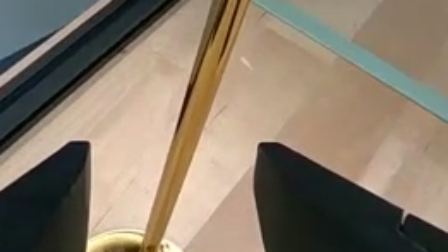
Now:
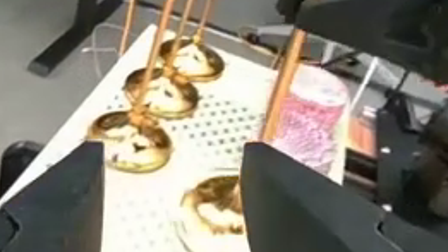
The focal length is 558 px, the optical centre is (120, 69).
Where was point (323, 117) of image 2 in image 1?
out of view
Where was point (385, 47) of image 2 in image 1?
moved
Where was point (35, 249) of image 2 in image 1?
on the gripper
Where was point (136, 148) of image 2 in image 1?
out of view
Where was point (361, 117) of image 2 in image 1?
out of view
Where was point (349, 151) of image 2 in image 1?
out of view
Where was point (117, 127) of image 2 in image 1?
out of view
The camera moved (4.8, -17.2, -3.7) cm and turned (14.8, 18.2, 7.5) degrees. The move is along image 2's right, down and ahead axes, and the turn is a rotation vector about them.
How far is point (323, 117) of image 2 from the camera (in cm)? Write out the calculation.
In image 1: out of view, so can't triangulate
Estimated depth ≈ 45.9 cm
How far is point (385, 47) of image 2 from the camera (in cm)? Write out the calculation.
In image 1: it moved, so can't triangulate
Estimated depth ≈ 22.1 cm
